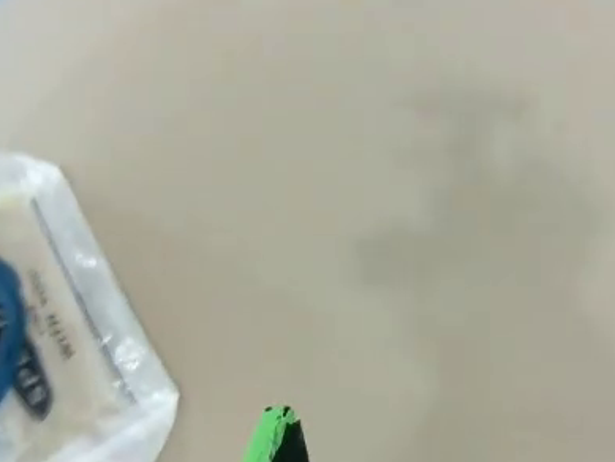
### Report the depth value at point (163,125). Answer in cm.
48.1 cm from the camera.

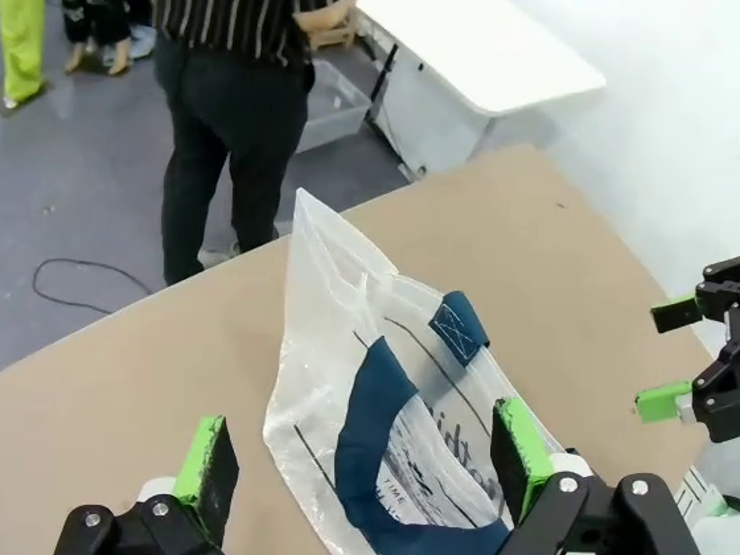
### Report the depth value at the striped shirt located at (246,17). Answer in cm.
74.7 cm from the camera.

